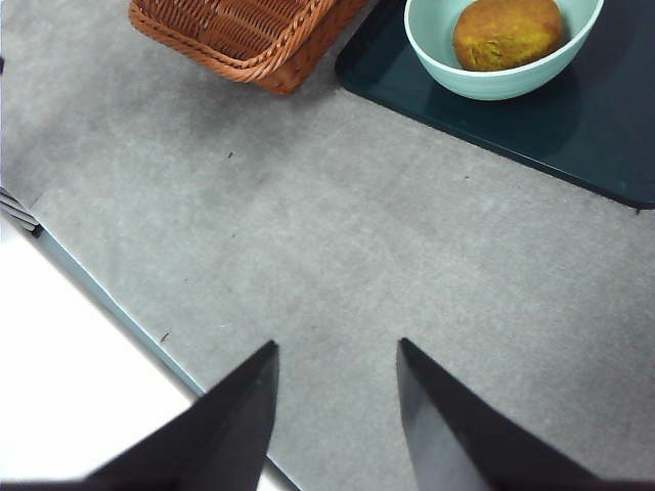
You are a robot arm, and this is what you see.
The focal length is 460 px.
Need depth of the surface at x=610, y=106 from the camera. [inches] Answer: roughly 12.0 in
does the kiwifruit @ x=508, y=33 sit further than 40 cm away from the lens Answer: no
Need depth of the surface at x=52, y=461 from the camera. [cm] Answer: roughly 33.7 cm
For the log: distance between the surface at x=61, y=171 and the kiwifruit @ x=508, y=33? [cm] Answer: roughly 41.3 cm
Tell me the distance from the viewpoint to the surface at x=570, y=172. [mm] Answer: roughly 293 mm
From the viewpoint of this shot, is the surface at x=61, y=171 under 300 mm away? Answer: no
